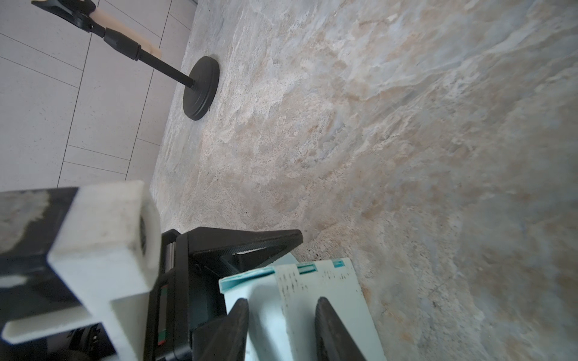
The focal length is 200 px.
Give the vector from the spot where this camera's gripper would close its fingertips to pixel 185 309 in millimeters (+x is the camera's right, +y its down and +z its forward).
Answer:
(-49, 7, 14)

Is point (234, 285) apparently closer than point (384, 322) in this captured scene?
Yes

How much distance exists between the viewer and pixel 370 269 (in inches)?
6.20

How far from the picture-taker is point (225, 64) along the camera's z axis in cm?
36.4

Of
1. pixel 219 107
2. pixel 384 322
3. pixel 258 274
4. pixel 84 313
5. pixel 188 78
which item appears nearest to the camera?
pixel 84 313

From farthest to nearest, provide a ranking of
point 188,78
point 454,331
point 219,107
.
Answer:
point 188,78 → point 219,107 → point 454,331

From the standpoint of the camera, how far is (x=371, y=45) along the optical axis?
185 mm

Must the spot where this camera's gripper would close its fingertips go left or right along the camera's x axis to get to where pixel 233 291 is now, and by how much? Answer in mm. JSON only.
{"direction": "left", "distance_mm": 22}

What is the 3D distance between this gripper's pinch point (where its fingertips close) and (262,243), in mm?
51

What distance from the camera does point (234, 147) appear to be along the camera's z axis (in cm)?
30.6

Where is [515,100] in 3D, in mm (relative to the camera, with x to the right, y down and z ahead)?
(140, -52, 120)

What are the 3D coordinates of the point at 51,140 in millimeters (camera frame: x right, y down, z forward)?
(-507, -115, 455)

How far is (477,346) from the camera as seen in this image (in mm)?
115

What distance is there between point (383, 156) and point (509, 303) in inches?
4.21

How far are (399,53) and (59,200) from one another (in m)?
0.23

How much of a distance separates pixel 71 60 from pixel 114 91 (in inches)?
3.28

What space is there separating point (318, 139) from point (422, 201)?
0.11 m

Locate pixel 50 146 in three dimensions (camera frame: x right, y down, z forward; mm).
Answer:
(-512, -103, 456)

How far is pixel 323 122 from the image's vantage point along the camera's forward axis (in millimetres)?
207

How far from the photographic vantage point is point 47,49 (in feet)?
1.37

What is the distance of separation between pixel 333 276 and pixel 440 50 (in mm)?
171

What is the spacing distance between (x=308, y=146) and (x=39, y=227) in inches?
7.71

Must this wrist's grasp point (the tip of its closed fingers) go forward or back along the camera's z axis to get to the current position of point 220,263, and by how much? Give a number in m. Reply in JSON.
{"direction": "forward", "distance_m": 0.049}

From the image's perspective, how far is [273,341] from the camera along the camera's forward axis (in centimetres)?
8.3

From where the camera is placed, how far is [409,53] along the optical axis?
162mm
